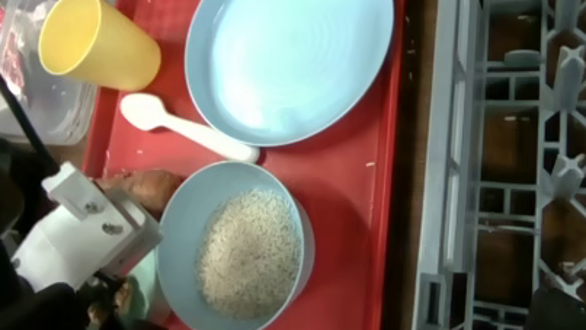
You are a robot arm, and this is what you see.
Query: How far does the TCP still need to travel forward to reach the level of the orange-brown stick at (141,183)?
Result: 258 millimeters
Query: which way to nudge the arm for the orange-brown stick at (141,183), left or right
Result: left
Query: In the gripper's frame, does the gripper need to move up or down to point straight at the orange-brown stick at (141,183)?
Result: down
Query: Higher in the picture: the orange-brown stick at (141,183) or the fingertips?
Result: the orange-brown stick at (141,183)
